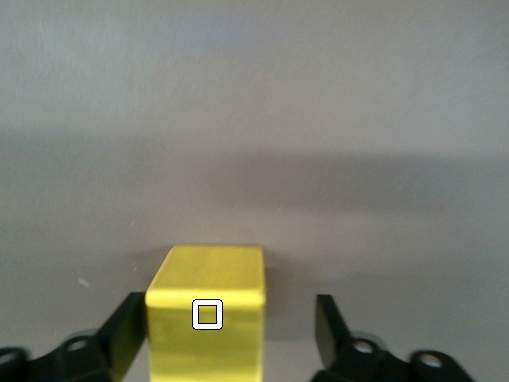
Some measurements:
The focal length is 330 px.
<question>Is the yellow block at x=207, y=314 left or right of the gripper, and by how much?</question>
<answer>9 millimeters left.</answer>
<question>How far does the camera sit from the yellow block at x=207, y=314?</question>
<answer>Approximately 134 millimeters.</answer>
